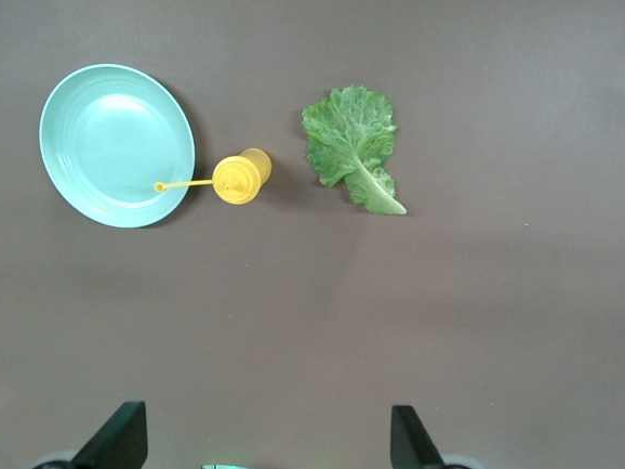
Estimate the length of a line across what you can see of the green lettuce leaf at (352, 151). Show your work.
Real size ~ 14.0 cm
Edge pixels: (345, 88), (358, 203)
Apparent size = sqrt((358 - 345)**2 + (203 - 88)**2) = 116 px
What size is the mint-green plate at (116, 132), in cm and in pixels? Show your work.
Real size ~ 20.0 cm
Edge pixels: (57, 85), (177, 206)
Apparent size = sqrt((177 - 57)**2 + (206 - 85)**2) = 170 px
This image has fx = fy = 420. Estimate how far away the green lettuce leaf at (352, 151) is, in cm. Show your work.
Distance from the camera = focal length * real size / apparent size = 420 * 14.0 / 116 = 50.7 cm
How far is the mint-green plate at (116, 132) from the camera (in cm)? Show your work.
Distance from the camera = focal length * real size / apparent size = 420 * 20.0 / 170 = 49.4 cm
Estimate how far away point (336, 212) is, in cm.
56.0
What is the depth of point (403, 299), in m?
0.593
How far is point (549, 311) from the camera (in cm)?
58.8
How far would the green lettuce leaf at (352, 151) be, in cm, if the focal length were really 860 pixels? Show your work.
Distance from the camera = focal length * real size / apparent size = 860 * 14.0 / 116 = 103.8 cm
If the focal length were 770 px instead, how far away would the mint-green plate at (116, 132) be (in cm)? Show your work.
Distance from the camera = focal length * real size / apparent size = 770 * 20.0 / 170 = 90.6 cm
